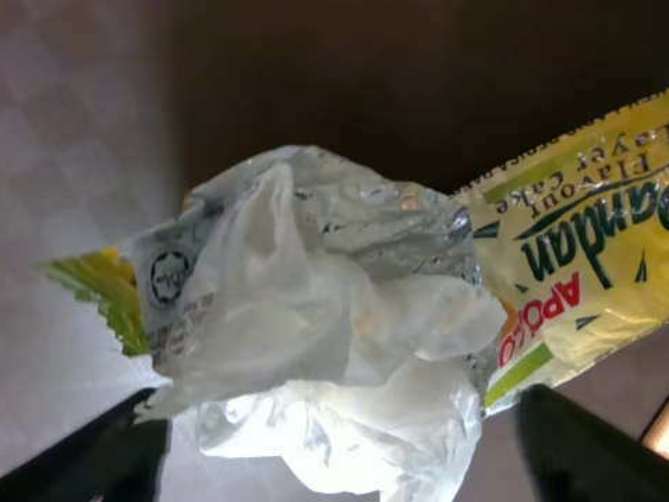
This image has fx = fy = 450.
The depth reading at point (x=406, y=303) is 8.9 cm.
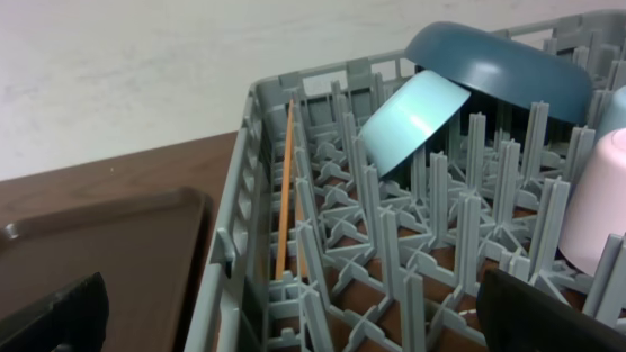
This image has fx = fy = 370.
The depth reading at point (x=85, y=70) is 53.6 cm.
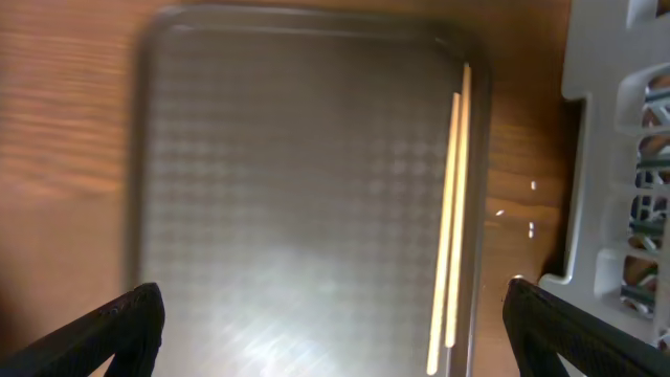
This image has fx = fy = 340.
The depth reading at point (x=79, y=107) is 28.9 cm.
